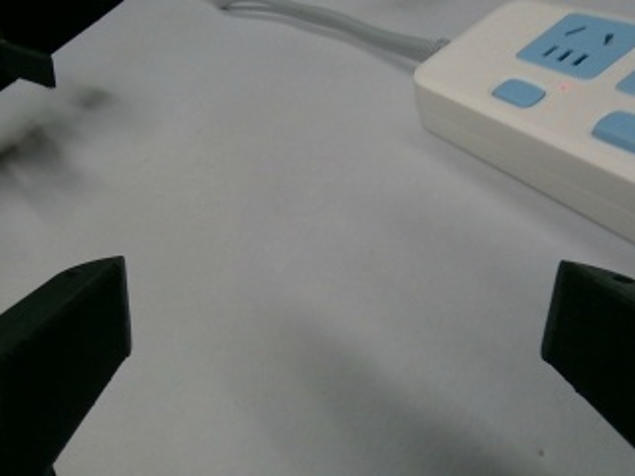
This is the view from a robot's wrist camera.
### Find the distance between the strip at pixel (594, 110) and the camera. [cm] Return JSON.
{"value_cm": 15.5}

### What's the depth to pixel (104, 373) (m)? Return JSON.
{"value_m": 0.079}

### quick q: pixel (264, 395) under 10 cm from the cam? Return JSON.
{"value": false}

